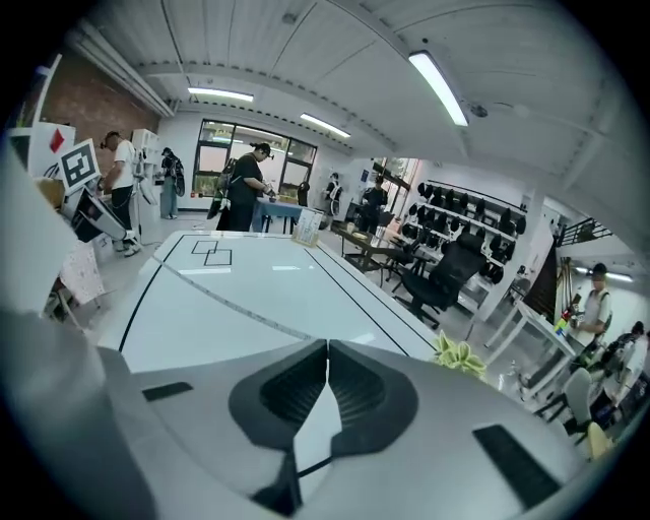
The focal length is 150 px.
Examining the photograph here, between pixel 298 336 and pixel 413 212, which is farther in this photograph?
pixel 413 212

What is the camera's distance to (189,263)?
0.971 ft

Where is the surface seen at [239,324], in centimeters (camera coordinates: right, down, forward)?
(-14.1, 9.5, 21.2)

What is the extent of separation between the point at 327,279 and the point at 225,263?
268 millimetres

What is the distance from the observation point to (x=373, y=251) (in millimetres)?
1516

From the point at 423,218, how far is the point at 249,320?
10.552 ft

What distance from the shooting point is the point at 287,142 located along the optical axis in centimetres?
365.8

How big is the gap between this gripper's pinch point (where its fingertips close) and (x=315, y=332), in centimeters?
15.0

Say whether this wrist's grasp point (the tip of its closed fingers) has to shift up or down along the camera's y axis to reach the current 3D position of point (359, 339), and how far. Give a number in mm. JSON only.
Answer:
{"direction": "down", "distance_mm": 79}

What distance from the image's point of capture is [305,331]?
0.239 meters

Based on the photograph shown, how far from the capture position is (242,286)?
0.957 feet

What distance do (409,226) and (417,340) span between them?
120.49 inches

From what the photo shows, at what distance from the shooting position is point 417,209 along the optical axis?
8.590 ft

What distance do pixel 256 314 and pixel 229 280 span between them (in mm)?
115

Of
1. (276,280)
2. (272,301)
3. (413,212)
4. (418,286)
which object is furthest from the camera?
(413,212)

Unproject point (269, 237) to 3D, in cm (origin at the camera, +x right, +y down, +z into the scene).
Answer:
(-23.7, -10.9, 58.7)

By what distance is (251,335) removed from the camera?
0.666 feet

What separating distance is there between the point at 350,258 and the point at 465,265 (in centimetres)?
136.1

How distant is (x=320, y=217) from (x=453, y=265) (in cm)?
162.3

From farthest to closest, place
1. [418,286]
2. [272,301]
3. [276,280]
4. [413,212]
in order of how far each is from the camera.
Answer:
[413,212], [418,286], [276,280], [272,301]

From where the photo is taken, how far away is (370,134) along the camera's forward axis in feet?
9.442

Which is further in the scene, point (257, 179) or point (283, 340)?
point (257, 179)

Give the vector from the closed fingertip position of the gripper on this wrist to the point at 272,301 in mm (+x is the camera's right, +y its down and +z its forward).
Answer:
(-101, 18, 176)

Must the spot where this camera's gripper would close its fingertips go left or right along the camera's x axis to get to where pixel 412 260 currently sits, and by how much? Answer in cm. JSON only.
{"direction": "right", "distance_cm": 135.3}

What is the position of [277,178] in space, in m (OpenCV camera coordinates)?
(-1.533, -2.597, 4.139)

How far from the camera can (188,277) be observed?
257 millimetres

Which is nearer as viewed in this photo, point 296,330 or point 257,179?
point 296,330
